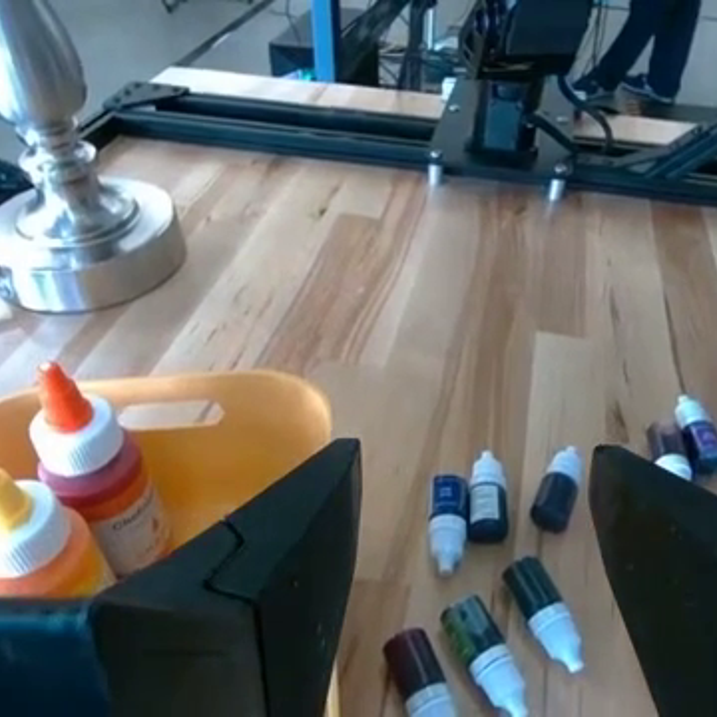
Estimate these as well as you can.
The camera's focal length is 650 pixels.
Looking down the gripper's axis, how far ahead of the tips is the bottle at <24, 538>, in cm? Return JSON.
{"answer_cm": 6.8}

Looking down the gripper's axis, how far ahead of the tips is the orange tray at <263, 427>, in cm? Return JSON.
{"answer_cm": 16.3}

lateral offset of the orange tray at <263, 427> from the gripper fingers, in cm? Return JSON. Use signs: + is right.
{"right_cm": -8.5}

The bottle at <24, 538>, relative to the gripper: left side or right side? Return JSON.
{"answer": "left"}

